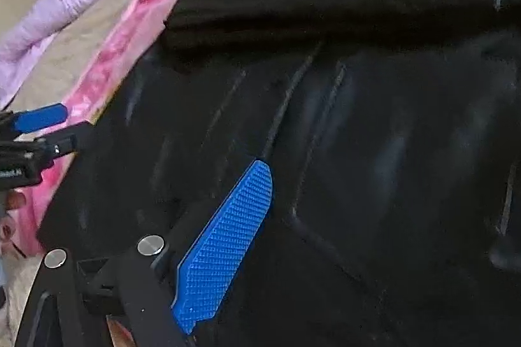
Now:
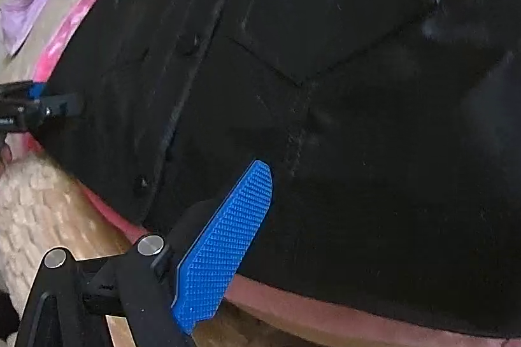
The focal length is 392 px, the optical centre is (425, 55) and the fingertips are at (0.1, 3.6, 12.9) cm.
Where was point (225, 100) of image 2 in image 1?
[285, 285]
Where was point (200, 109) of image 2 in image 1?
[256, 287]
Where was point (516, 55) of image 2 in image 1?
out of view
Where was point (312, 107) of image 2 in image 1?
[384, 312]
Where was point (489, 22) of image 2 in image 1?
out of view
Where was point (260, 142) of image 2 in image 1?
[332, 333]
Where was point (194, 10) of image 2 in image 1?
[230, 170]
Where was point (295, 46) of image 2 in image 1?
[358, 248]
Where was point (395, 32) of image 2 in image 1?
[462, 256]
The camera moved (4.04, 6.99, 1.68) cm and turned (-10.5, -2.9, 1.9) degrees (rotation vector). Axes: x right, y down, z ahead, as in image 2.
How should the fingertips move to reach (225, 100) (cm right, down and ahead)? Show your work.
Match in image 1: (285, 285)
Lens distortion: large, but it has little effect on this depth
Without the rotation = (285, 285) rotated by (10.5, 2.9, -1.9) degrees = (323, 198)
Parallax in x = 323 - 225 = 98 px
Pixels from centre = 323 - 425 = -102 px
Depth = (focal length * move right - pixels from centre * move ahead) / parallax = (392 * 4.04 - (-102) * 1.68) / 98 = (1583.68 - (-171.36)) / 98 = 1755.04 / 98 = 17.9 cm
Right of the camera ≈ -10.1 cm
Down from the camera ≈ 2.3 cm
From the fingertips = (right, down, depth) - fingertips = (-10.1, 2.3, 17.9) - (0.1, 3.6, 12.9) = (-10.2, -1.3, 5.0) cm
Would the fingertips close on that exact spot? no
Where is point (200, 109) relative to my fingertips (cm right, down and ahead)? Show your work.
Match in image 1: (256, 287)
Lens distortion: large, but it has little effect on this depth
Without the rotation = (256, 287) rotated by (10.5, 2.9, -1.9) degrees = (298, 200)
Parallax in x = 298 - 200 = 98 px
Pixels from centre = 298 - 425 = -127 px
Depth = (focal length * move right - pixels from centre * move ahead) / parallax = (392 * 4.04 - (-127) * 1.68) / 98 = (1583.68 - (-213.36)) / 98 = 1797.04 / 98 = 18.3 cm
Right of the camera ≈ -12.0 cm
Down from the camera ≈ 2.9 cm
From the fingertips = (right, down, depth) - fingertips = (-12.0, 2.9, 18.3) - (0.1, 3.6, 12.9) = (-12.1, -0.7, 5.4) cm
Would the fingertips close on that exact spot? no
